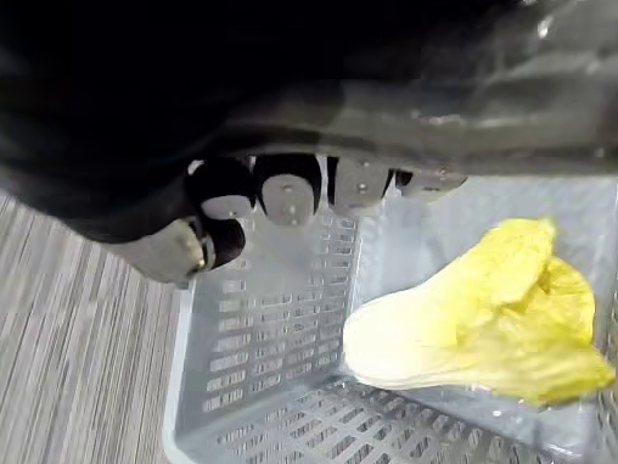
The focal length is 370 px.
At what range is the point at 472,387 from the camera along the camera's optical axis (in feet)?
0.940

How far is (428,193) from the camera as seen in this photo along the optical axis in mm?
97

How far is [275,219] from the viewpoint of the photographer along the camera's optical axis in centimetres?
9.6

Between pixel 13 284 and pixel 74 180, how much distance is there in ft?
3.452

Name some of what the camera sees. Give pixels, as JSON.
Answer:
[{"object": "pale yellow cabbage", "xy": [475, 326]}, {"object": "light grey mesh basket", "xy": [201, 411]}]

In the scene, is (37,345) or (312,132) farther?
(37,345)

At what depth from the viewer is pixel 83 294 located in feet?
2.411

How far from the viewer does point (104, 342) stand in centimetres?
64.9

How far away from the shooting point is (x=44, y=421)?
2.077ft

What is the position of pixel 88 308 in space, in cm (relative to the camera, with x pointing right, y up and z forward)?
(-43.6, -15.1, 71.0)

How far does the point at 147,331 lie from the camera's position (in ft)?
2.010

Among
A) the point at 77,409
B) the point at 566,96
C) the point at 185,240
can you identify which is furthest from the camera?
the point at 77,409

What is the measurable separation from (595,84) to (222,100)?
2.01 inches

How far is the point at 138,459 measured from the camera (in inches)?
20.40

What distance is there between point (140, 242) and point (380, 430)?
242mm

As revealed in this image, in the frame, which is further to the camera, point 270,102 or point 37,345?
point 37,345

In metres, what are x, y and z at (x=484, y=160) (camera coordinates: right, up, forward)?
(0.026, 0.011, 0.055)

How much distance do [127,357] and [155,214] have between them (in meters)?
0.639
